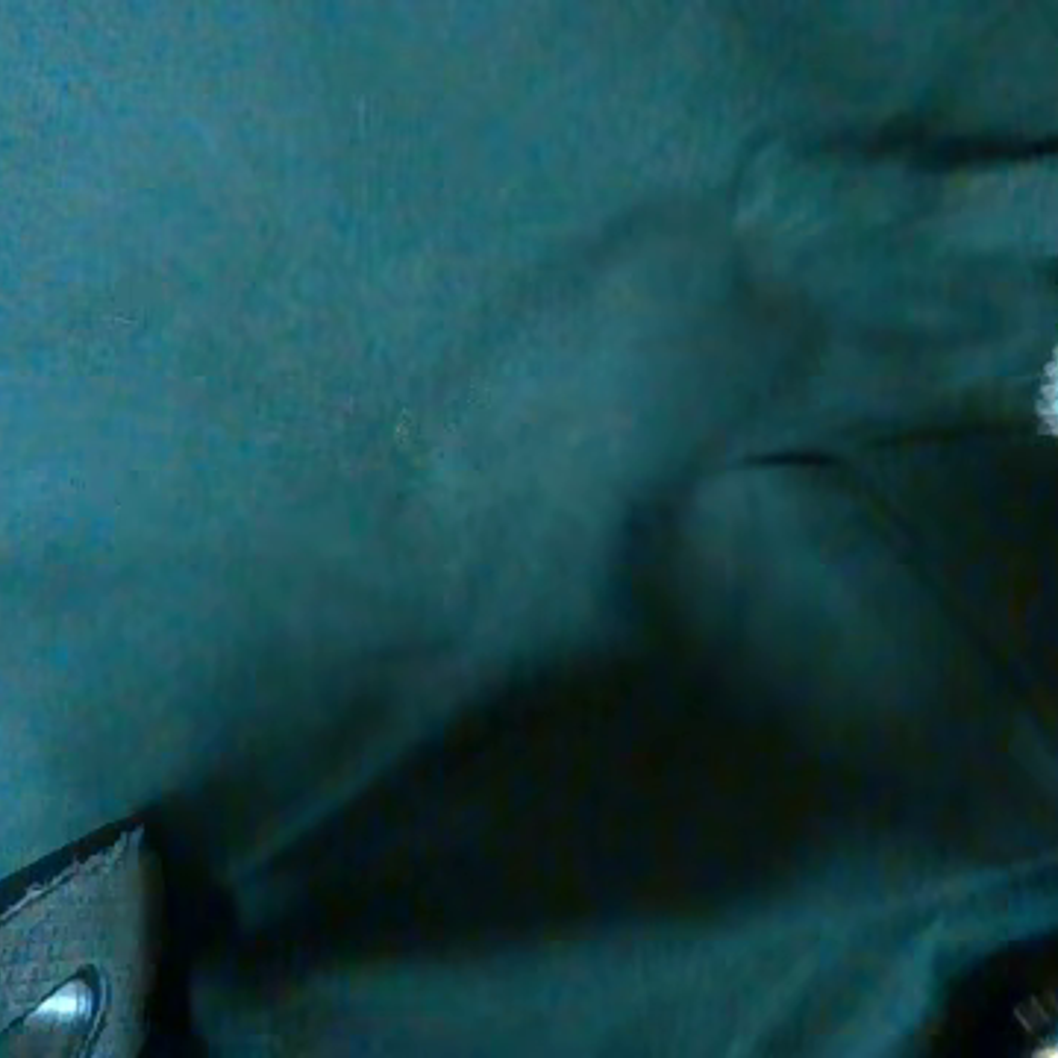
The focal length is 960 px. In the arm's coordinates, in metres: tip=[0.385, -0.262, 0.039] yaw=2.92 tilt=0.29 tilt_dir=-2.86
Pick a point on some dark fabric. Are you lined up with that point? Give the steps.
Dark fabric: pixel (257, 321)
Going straight down, the gripper lands at: (593, 788)
Gap right in the image ≈ -0.033 m
Gap up in the image ≈ 0.051 m
Image right, in the arm's axes = (cos(yaw), sin(yaw)) = (cos(2.92), sin(2.92)) = (-0.976, 0.220)
Image up, in the arm's axes = (-sin(yaw), cos(yaw)) = (-0.220, -0.976)
Move = gap right × image right + gap up × image up = -0.033 × (-0.976, 0.220) + 0.051 × (-0.220, -0.976) = (0.021, -0.057) m
New position = tip + move = (0.385, -0.262) + (0.021, -0.057) = (0.406, -0.319) m
Distance to move = √(0.021² + (-0.057)²) = 0.061 m
Lined up (within 0.02 m)? 0.061 ≥ 0.02, so no
